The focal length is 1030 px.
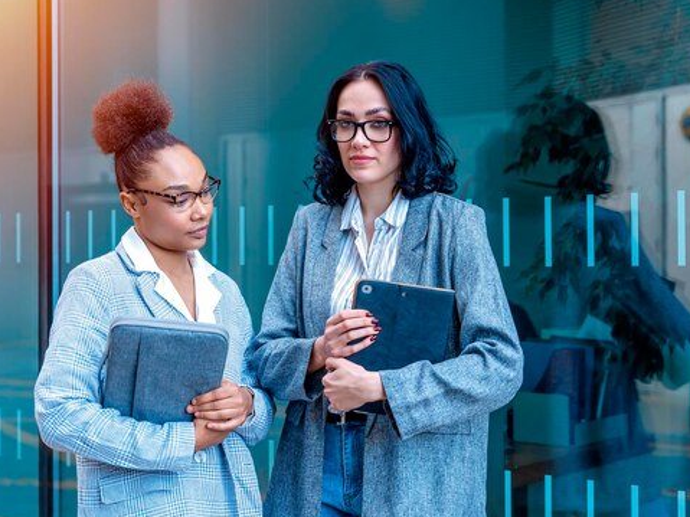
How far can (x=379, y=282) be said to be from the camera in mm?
1967

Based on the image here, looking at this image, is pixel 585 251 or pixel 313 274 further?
pixel 585 251

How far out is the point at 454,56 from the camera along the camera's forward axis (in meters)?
3.07

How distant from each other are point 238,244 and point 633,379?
1.43 meters

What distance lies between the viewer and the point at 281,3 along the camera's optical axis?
344 centimetres

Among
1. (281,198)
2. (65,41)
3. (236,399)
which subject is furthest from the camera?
(65,41)

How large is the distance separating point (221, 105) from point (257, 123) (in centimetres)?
19

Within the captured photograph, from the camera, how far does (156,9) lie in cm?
381

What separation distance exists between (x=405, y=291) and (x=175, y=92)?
6.72 ft

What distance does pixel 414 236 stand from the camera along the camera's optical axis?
2.18 metres

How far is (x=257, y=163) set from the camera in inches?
138

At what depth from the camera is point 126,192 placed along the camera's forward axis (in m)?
2.23

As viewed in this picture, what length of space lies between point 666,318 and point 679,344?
2.9 inches

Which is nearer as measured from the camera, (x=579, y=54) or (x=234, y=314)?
(x=234, y=314)

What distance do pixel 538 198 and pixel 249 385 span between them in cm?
106

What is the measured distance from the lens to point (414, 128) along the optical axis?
2.18m

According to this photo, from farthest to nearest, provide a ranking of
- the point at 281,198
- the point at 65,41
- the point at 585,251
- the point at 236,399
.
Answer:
1. the point at 65,41
2. the point at 281,198
3. the point at 585,251
4. the point at 236,399

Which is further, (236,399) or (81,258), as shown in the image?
(81,258)

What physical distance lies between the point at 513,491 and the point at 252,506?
3.37 feet

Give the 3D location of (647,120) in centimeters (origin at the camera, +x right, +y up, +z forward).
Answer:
(80, 37, 276)

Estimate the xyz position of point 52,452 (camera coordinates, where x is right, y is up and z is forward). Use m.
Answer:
(-1.19, -0.79, 4.12)

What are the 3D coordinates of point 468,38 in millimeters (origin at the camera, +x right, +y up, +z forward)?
(365, 649, 3047)

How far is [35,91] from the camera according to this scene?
414 centimetres
